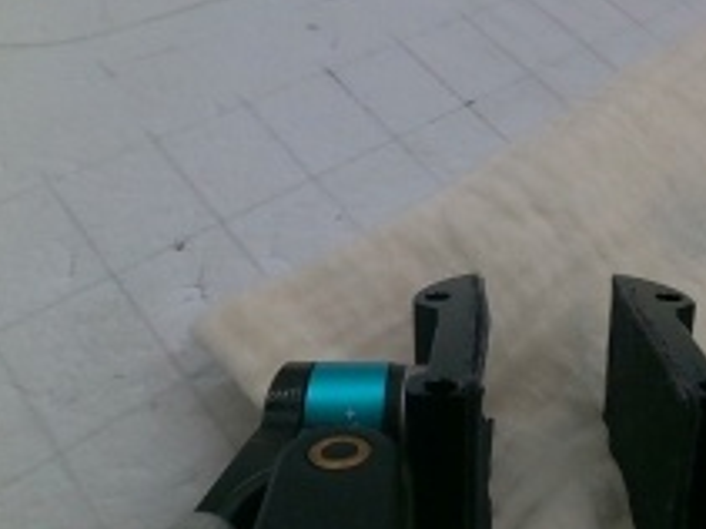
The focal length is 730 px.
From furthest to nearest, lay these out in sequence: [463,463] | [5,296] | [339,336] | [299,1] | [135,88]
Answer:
1. [299,1]
2. [135,88]
3. [5,296]
4. [339,336]
5. [463,463]

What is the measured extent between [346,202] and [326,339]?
4.4 centimetres

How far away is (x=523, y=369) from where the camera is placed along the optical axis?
10.4 centimetres

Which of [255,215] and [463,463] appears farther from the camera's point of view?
[255,215]

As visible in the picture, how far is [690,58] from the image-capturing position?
173 millimetres

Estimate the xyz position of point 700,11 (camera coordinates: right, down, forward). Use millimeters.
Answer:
(94, -69, 187)

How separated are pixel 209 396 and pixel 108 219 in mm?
40

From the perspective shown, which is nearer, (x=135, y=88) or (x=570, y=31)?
(x=135, y=88)

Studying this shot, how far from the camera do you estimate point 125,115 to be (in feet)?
0.500

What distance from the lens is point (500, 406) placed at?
98mm

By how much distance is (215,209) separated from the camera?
13.9 cm

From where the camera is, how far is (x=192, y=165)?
145mm

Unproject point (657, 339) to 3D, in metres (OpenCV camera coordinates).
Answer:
(0.036, 0.009, 0.080)

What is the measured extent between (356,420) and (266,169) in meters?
0.076

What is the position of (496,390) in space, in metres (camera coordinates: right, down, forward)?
(0.020, 0.018, 0.100)

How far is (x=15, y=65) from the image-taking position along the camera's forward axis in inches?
6.27

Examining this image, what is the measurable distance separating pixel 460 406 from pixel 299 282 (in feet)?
0.185

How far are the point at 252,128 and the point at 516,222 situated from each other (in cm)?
5.7

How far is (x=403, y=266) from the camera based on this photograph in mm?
118

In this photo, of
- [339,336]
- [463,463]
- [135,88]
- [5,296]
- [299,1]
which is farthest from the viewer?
[299,1]

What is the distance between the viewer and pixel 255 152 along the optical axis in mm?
148

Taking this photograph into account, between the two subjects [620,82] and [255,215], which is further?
[620,82]

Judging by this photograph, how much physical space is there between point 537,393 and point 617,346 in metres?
0.014
